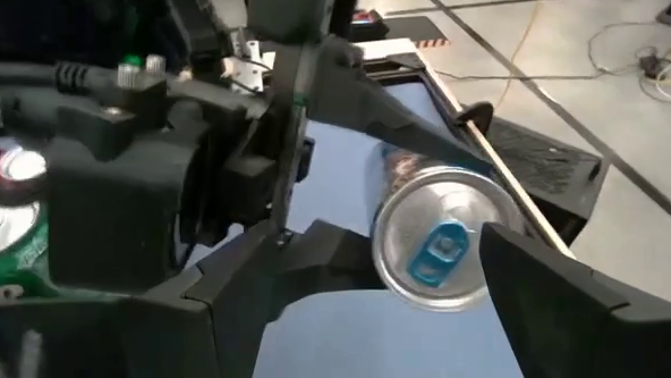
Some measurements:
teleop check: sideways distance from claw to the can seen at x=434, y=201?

2.2 cm to the right

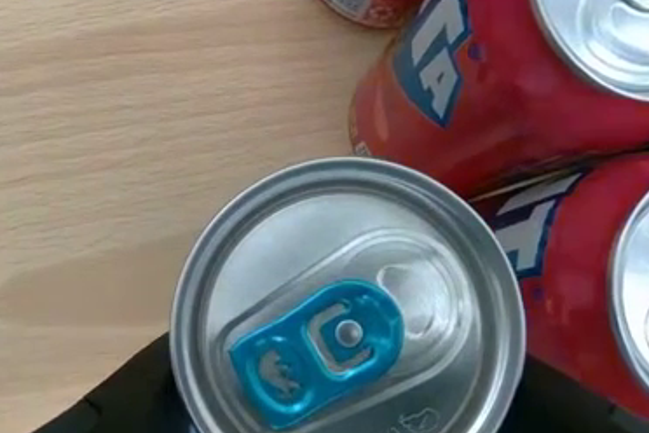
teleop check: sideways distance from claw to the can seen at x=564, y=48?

4.7 cm to the right

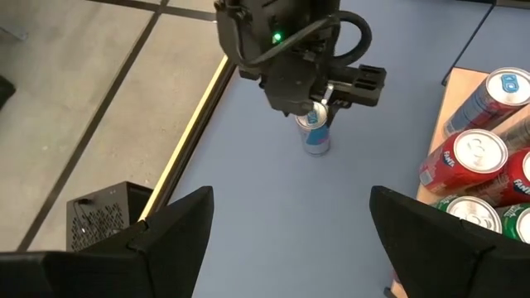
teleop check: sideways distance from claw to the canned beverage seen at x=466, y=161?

22.4 cm to the right

